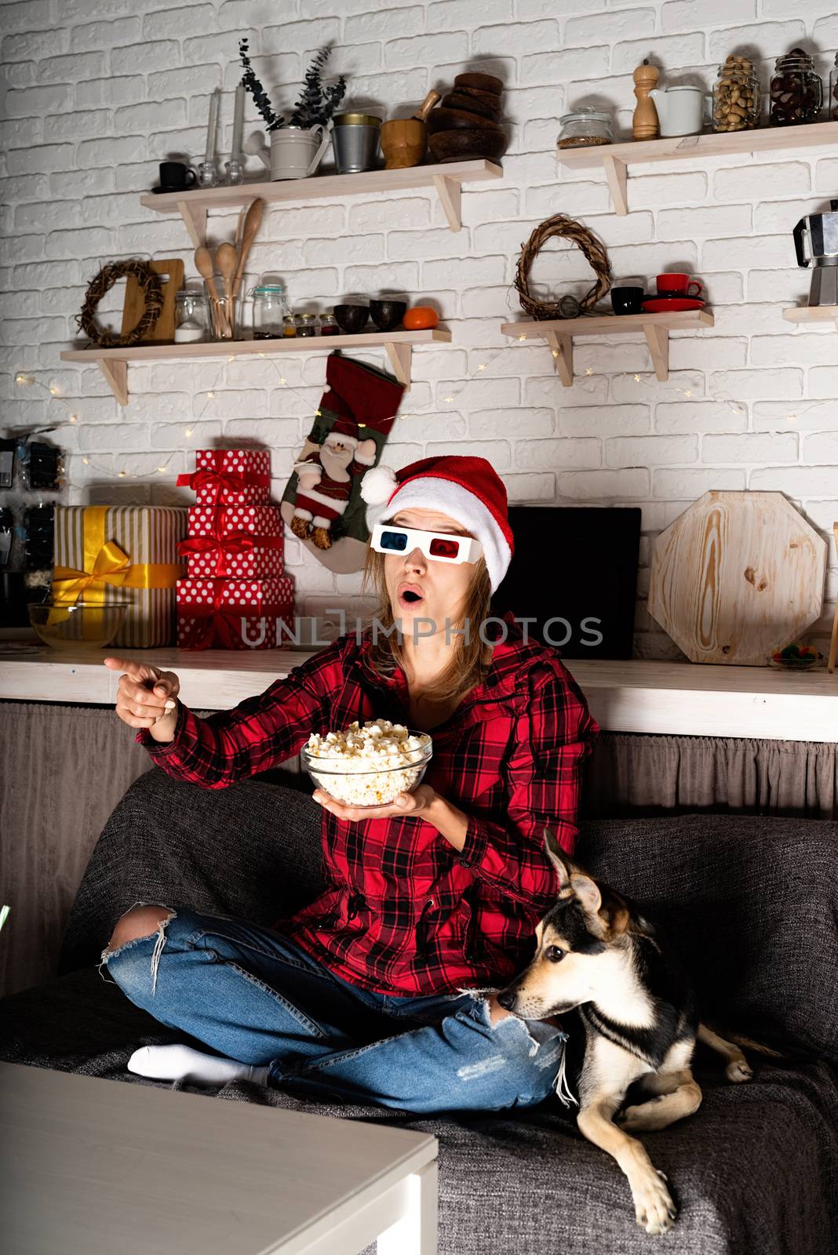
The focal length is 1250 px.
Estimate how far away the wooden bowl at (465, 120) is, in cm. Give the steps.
Edge pixels: (427, 125), (500, 124)
True span ≈ 16.7 cm
Span in the image = √((500 - 427)² + (125 - 124)²) = 73 px
Depth = focal length · true span / span in the image = 1250 · 16.7 / 73 = 286.0 cm
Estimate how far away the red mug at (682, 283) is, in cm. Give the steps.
Edge pixels: (655, 284), (703, 285)
True span ≈ 10.3 cm
Span in the image = √((703 - 655)² + (285 - 284)²) = 48 px
Depth = focal length · true span / span in the image = 1250 · 10.3 / 48 = 268.2 cm
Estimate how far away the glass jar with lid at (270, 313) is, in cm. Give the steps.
Edge pixels: (268, 280), (270, 339)
True span ≈ 15.2 cm
Span in the image = √((270 - 268)² + (339 - 280)²) = 59 px
Depth = focal length · true span / span in the image = 1250 · 15.2 / 59 = 322.0 cm
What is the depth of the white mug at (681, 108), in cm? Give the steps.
Edge pixels: (653, 100), (705, 100)
True span ≈ 11.3 cm
Span in the image = 705 - 653 = 52 px
Depth = focal length · true span / span in the image = 1250 · 11.3 / 52 = 271.6 cm
